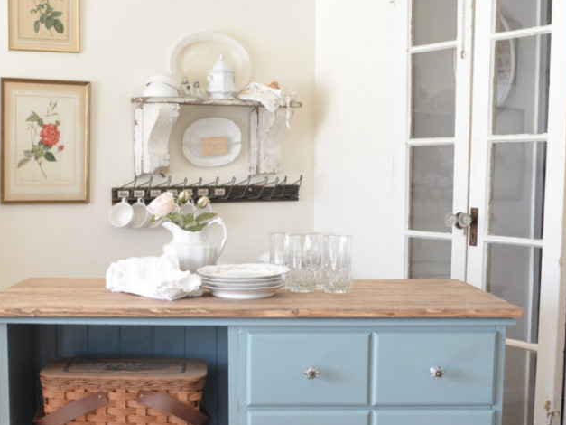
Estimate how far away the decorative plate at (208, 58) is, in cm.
409.4
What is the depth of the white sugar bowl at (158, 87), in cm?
386.5
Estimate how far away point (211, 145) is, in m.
4.148
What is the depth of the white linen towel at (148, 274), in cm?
246.9
